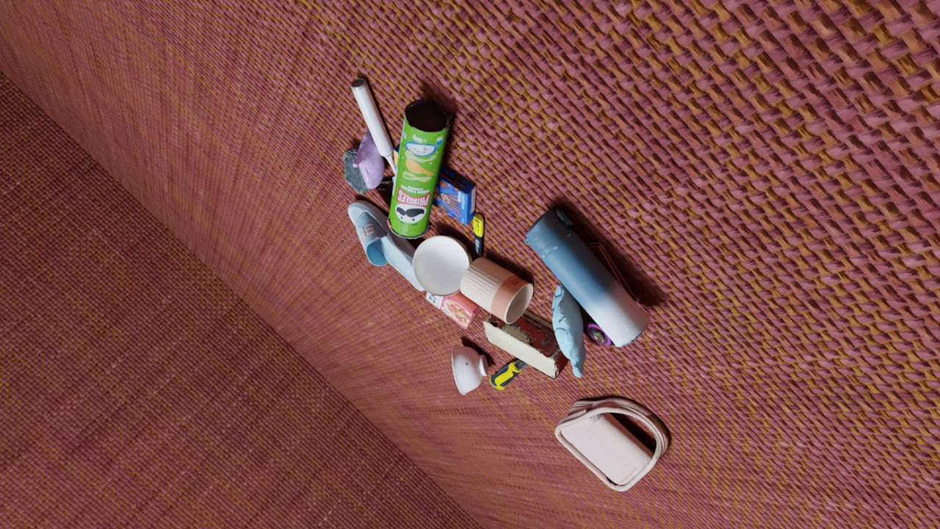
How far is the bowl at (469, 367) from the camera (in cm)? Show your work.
Edge pixels: (464, 345), (464, 395)
Physical span parallel to the image plane ~ 11.5 cm
Apparent span = 395 - 345 = 50 px
Focal length ~ 670 px
Depth = focal length * physical span / apparent span = 670 * 11.5 / 50 = 154.1 cm
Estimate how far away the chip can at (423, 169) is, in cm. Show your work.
Edge pixels: (430, 100), (408, 239)
Physical span parallel to the image plane ~ 21.9 cm
Apparent span = sqrt((430 - 408)**2 + (239 - 100)**2) = 141 px
Depth = focal length * physical span / apparent span = 670 * 21.9 / 141 = 104.1 cm
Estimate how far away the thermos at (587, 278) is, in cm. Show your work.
Edge pixels: (537, 219), (638, 337)
Physical span parallel to the image plane ~ 22.4 cm
Apparent span = sqrt((638 - 537)**2 + (337 - 219)**2) = 155 px
Depth = focal length * physical span / apparent span = 670 * 22.4 / 155 = 96.8 cm
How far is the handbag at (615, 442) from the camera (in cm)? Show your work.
Edge pixels: (576, 401), (651, 469)
Physical span parallel to the image plane ~ 20.0 cm
Apparent span = sqrt((651 - 576)**2 + (469 - 401)**2) = 101 px
Depth = focal length * physical span / apparent span = 670 * 20.0 / 101 = 132.7 cm
